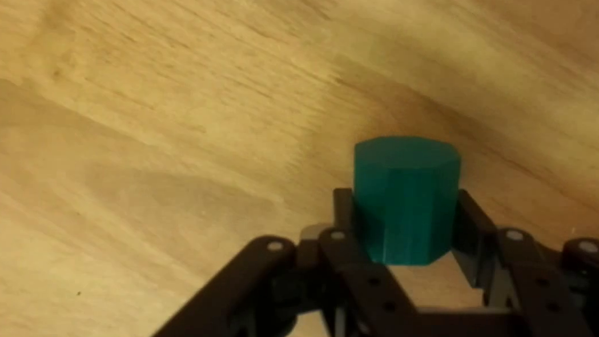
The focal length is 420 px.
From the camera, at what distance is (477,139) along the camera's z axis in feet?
0.58

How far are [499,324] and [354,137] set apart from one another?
110 millimetres

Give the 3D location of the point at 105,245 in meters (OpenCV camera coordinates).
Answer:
(-0.103, 0.041, 0.230)

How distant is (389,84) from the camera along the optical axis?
176mm

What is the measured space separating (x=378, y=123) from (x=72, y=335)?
0.722ft

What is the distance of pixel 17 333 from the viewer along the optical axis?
10.41 inches

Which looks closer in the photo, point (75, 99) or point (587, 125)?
point (587, 125)

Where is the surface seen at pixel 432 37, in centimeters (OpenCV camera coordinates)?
(5.4, -5.3, 16.7)

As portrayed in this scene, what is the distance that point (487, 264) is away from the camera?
0.13 m

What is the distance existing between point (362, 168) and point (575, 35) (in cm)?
10.0

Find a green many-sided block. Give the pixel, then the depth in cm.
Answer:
[407, 204], 14.1 cm

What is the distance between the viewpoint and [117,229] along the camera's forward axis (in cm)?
22.5

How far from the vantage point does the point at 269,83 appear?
0.605ft

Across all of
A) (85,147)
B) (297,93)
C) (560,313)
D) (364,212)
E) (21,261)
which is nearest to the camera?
(560,313)

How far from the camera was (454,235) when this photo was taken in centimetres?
15.4

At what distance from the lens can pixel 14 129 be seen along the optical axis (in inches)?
8.40

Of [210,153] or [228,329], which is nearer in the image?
[228,329]

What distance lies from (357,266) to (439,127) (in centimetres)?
9.9
